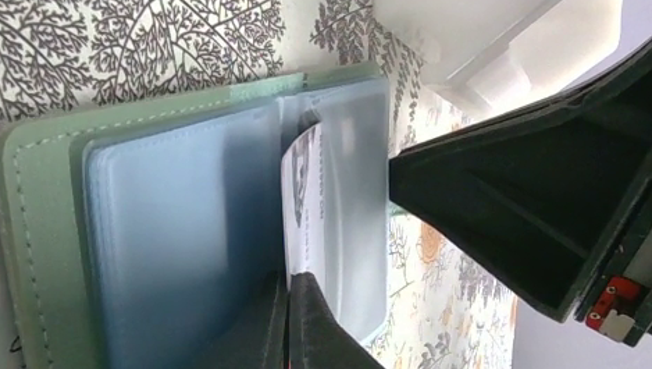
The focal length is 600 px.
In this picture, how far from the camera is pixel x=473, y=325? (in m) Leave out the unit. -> 0.442
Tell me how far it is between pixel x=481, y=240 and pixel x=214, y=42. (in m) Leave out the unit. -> 0.114
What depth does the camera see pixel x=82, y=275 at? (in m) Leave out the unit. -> 0.102
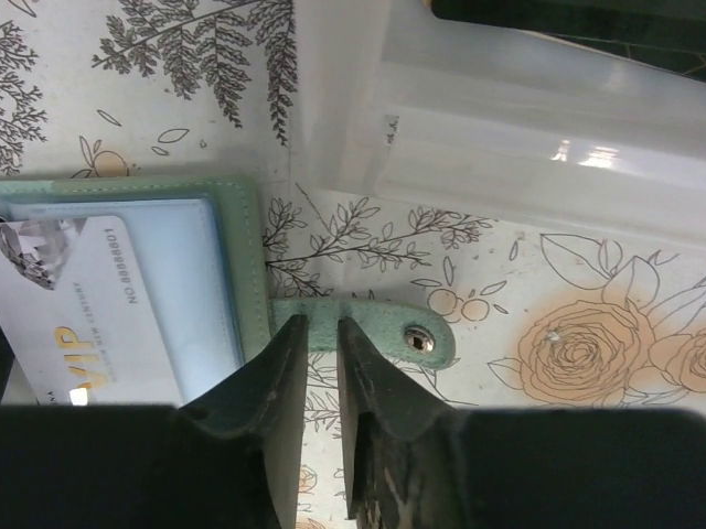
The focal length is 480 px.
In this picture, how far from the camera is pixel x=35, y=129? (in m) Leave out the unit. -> 0.127
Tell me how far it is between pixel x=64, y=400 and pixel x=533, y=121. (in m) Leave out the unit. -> 0.172
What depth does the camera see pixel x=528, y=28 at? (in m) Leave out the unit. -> 0.109
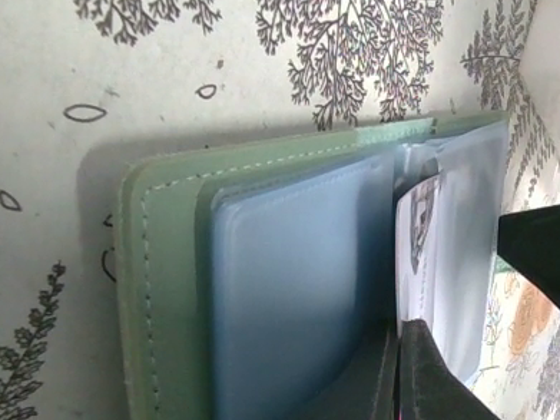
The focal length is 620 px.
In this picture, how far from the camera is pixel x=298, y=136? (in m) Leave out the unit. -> 0.120
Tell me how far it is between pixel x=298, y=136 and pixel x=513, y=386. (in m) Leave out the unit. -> 0.233
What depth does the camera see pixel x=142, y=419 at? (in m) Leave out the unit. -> 0.095
